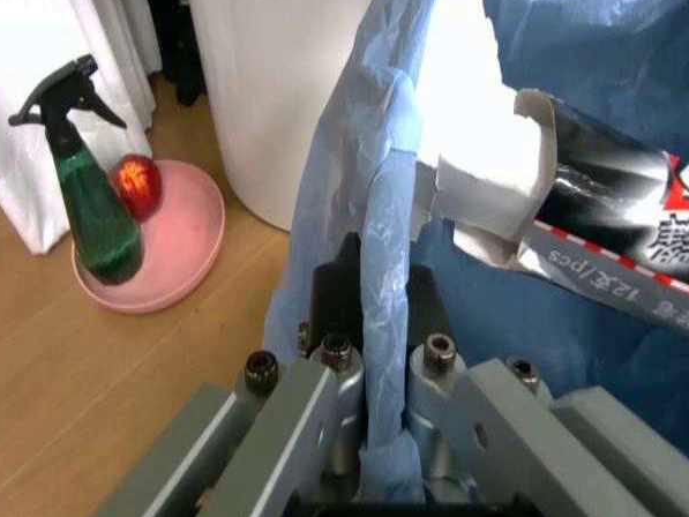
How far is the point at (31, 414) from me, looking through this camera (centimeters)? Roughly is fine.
44 cm.
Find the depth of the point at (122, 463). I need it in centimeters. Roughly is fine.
42 cm.
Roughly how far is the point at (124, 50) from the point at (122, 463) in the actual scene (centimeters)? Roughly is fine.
45 cm.
